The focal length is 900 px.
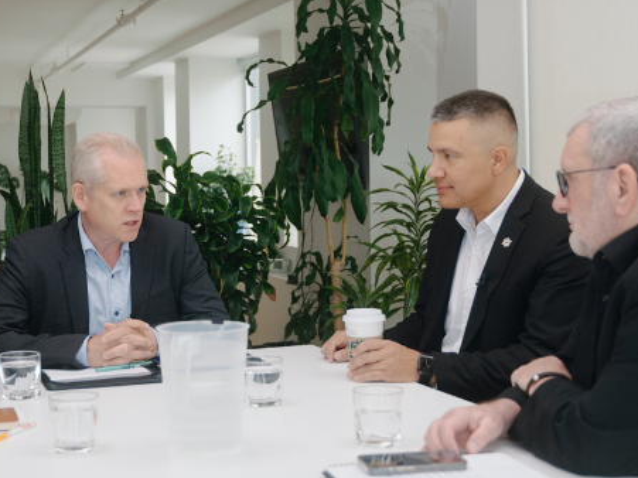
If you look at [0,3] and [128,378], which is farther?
[0,3]

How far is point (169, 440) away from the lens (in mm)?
1518

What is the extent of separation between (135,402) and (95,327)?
928mm

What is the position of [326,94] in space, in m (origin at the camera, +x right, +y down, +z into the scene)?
(0.04, -0.84, 5.23)

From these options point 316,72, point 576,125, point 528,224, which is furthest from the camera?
point 316,72

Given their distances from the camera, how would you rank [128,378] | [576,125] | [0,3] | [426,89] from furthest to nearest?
1. [0,3]
2. [426,89]
3. [128,378]
4. [576,125]

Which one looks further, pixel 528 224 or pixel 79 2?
pixel 79 2

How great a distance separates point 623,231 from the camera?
1663 mm

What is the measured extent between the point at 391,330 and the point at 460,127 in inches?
26.4

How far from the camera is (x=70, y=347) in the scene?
2246 mm

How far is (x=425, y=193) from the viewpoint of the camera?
5884mm

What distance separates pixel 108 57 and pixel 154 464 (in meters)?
10.4

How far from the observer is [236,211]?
4.64m

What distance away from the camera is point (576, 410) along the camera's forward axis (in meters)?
1.38

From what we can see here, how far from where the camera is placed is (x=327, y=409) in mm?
1810

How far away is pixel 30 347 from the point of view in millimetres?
2292

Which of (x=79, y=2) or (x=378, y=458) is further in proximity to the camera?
(x=79, y=2)

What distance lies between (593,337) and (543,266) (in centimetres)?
79

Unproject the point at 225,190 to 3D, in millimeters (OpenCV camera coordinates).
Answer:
(-489, -254, 4684)

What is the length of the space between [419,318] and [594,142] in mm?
1276

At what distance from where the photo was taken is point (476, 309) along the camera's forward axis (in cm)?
254

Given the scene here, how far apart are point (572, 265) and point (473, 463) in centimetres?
114

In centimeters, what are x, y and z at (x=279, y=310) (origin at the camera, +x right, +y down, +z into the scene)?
(-38, 67, 845)
